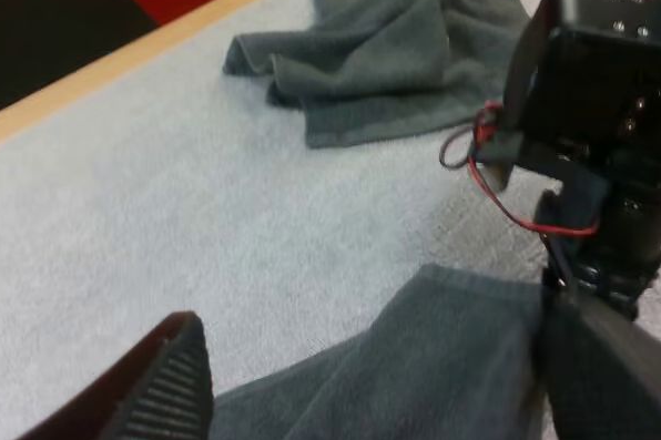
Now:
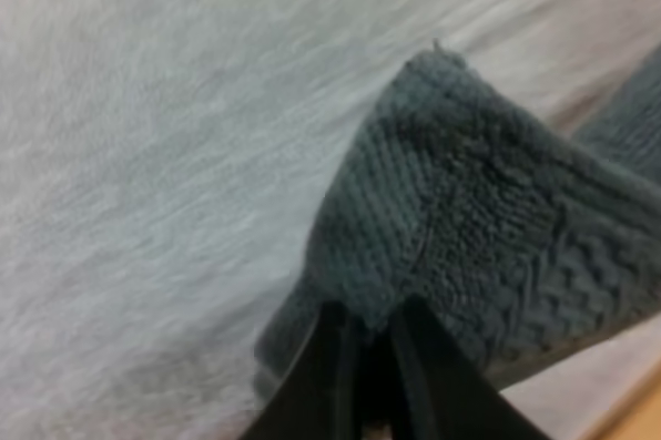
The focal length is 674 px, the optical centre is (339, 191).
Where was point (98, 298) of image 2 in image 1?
out of view
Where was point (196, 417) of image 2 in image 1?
out of view
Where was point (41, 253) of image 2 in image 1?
out of view
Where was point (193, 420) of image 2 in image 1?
out of view
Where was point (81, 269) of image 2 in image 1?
out of view
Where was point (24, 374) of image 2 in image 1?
out of view
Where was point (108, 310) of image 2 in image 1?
out of view
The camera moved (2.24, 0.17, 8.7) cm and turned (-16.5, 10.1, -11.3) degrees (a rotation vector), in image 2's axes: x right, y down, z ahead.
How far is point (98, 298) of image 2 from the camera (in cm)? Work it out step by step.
In image 1: out of view, so can't triangulate
Depth ≈ 33.3 cm
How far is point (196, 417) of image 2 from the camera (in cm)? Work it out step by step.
In image 1: out of view, so can't triangulate
Depth ≈ 31.8 cm
